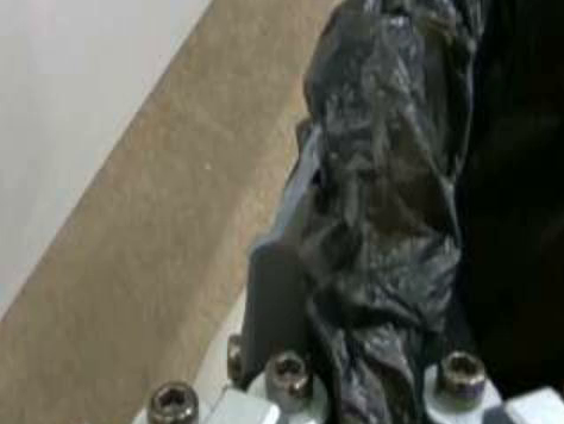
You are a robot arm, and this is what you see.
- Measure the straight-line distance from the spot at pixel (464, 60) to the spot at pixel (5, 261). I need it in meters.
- 0.457 m
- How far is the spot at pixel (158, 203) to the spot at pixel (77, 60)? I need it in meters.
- 0.191 m
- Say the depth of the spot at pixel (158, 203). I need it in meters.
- 0.633 m
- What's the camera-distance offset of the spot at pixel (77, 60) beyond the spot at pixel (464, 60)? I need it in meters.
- 0.344 m
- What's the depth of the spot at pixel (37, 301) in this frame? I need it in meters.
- 0.547 m
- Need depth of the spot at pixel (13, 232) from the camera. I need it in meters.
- 0.478 m
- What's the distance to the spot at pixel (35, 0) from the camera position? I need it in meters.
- 0.368 m
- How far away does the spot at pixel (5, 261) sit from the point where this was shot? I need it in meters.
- 0.485 m
